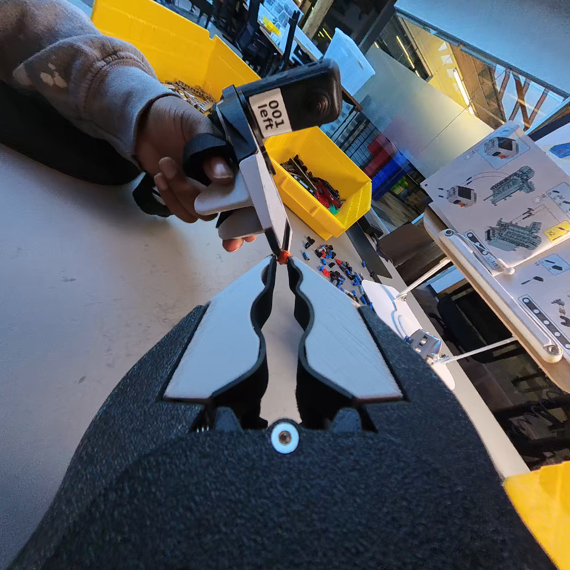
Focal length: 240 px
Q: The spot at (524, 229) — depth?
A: 0.321 m
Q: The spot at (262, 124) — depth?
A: 0.234 m
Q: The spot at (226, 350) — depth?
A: 0.077 m
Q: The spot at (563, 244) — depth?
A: 0.309 m
